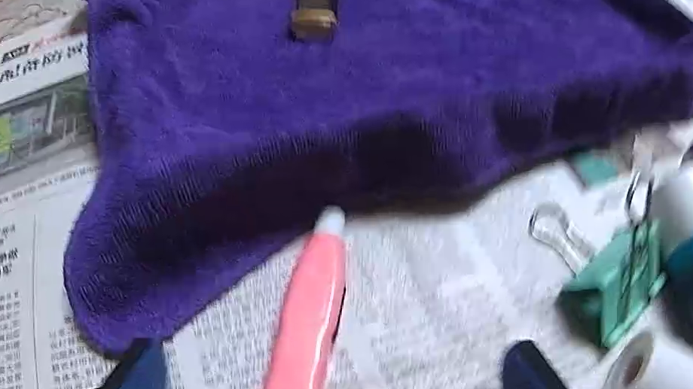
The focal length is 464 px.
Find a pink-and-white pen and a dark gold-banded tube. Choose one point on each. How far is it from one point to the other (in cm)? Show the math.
Pink-and-white pen: at (300, 360), depth ~ 11.9 cm
Dark gold-banded tube: at (316, 2), depth ~ 21.7 cm
Gap in the image plane ~ 14.8 cm
Depth gap = 21.7 - 11.9 = 9.8 cm
Distance = sqrt(gap in the image plane**2 + depth gap**2) = sqrt(14.8**2 + 9.8**2) = 17.8 cm
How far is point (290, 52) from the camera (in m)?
0.207
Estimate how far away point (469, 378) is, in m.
0.127
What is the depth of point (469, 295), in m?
0.143
